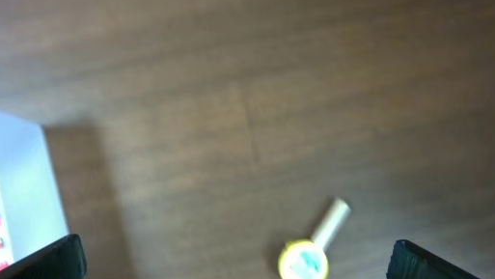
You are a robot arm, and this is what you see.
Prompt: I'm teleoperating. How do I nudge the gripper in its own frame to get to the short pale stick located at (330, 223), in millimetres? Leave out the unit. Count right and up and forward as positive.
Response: 90, -144, 184

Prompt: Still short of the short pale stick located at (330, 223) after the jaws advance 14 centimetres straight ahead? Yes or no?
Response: Yes.

